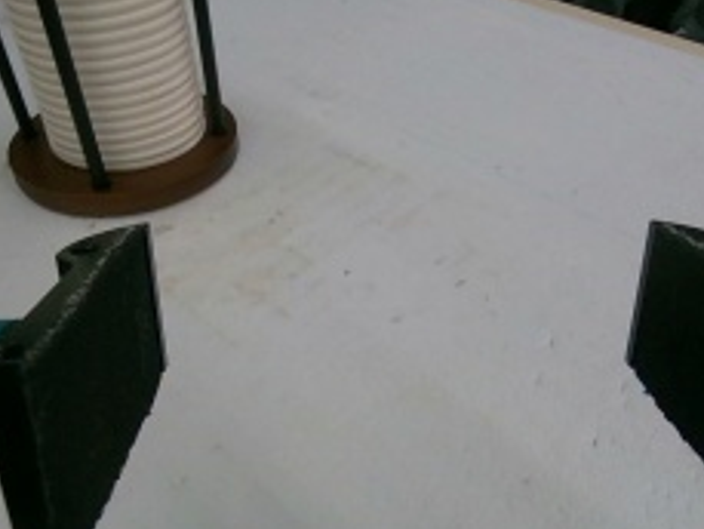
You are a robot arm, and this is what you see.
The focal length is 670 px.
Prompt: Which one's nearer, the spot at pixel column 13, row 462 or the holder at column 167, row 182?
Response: spot at pixel column 13, row 462

